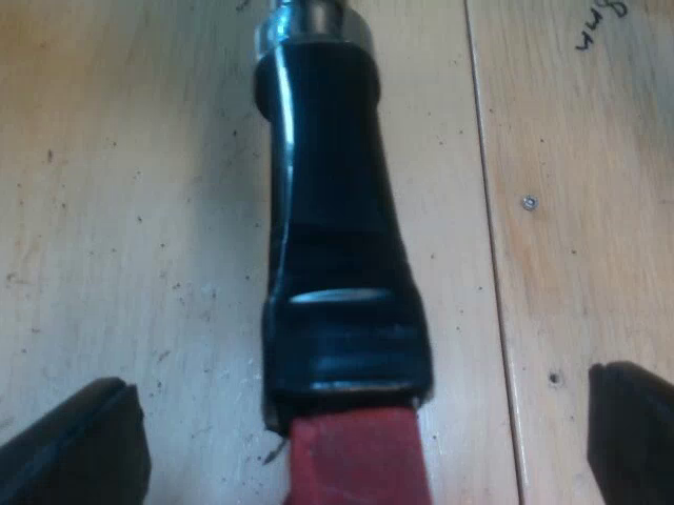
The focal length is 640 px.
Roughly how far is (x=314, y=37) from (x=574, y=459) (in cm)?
17.2

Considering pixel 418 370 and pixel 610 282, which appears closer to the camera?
pixel 418 370

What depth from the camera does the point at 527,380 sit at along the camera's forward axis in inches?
9.08

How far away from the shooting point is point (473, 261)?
0.810ft

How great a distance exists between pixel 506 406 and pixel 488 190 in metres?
0.09

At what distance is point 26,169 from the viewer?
0.25 meters

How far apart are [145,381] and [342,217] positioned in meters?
0.15

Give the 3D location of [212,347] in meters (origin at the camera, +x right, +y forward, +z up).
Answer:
(-0.048, 0.231, -0.029)

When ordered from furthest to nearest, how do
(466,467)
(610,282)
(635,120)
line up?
(635,120), (610,282), (466,467)

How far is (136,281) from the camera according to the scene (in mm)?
239

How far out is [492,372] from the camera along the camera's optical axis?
23.1 cm

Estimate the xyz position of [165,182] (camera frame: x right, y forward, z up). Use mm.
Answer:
(-71, 254, 34)

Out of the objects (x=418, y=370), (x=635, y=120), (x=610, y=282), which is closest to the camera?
(x=418, y=370)

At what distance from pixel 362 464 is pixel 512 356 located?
16.1cm

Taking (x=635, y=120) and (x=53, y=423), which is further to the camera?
(x=635, y=120)

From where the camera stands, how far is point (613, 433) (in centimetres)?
10.9

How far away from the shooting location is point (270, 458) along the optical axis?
0.22 m

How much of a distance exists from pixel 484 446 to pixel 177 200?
0.484 ft

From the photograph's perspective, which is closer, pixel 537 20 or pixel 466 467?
pixel 466 467

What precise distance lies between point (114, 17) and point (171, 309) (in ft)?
0.46

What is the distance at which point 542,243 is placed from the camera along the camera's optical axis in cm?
25.1

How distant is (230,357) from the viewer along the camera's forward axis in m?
0.23

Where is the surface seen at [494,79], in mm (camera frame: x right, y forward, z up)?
(64, 278, 82)
